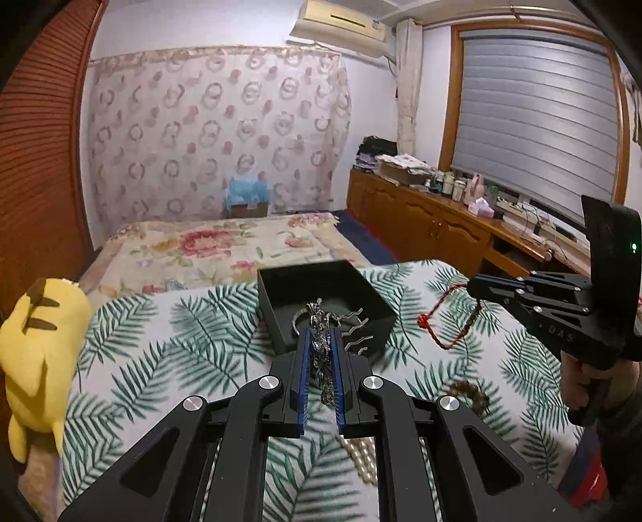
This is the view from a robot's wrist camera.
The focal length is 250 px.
- depth at the palm-leaf sheet at (x=168, y=345): 24 cm
- depth at the wooden cabinet at (x=433, y=225): 146 cm
- measured depth of pixel (x=167, y=264): 88 cm
